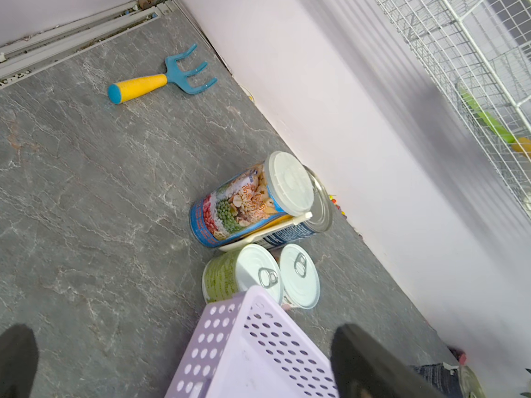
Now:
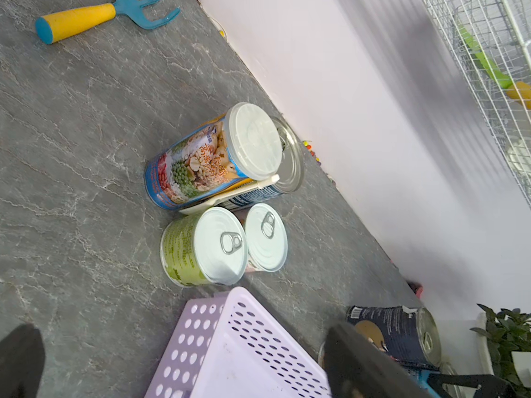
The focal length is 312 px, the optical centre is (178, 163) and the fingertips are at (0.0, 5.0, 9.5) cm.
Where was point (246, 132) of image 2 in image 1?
[283, 174]
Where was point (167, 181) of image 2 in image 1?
[211, 218]
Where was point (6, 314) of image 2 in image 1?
[79, 322]
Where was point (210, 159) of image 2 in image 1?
[252, 196]
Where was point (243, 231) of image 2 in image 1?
[278, 268]
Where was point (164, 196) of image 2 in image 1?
[207, 232]
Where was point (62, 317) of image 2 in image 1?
[122, 332]
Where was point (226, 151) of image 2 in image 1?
[266, 188]
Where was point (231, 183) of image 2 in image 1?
[269, 219]
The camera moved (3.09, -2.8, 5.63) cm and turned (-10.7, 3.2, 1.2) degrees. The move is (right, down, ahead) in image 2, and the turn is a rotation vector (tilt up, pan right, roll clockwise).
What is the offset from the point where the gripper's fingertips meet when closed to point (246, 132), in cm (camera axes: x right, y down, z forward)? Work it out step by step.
Same point in image 1: (283, 174)
Lens distortion: small, but non-square pixels can throw off triangulation
Estimated depth ≈ 26.5 cm
Right of the camera ≈ 5.8 cm
Down from the camera ≈ -2.4 cm
Offset = (right, down, depth) - fingertips = (5.8, -2.4, 26.5) - (0.0, 5.0, 9.5) = (5.8, -7.4, 17.0) cm
Would the fingertips close on that exact spot? no
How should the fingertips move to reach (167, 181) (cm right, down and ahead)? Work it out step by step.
Same point in image 1: (211, 218)
Lens distortion: small
Without the rotation = (211, 218) rotated by (10.7, -3.2, -1.2) degrees = (194, 159)
Shift in x = 194 - 167 = 27 px
Pixels from centre = 194 - 178 = 16 px
Depth = (focal length * move right - pixels from centre * move ahead) / shift = (312 * 3.09 - 16 * 5.63) / 27 = (964.08 - 90.08) / 27 = 874 / 27 = 32.4 cm
Right of the camera = (x - centre x) * depth / focal length = (167 - 178) * 32.4 / 312 = -1.1 cm
Down from the camera = (y - centre y) * depth / focal length = (181 - 163) * 32.4 / 312 = 1.9 cm
Offset = (right, down, depth) - fingertips = (-1.1, 1.9, 32.4) - (0.0, 5.0, 9.5) = (-1.1, -3.1, 22.9) cm
Would the fingertips close on that exact spot? no
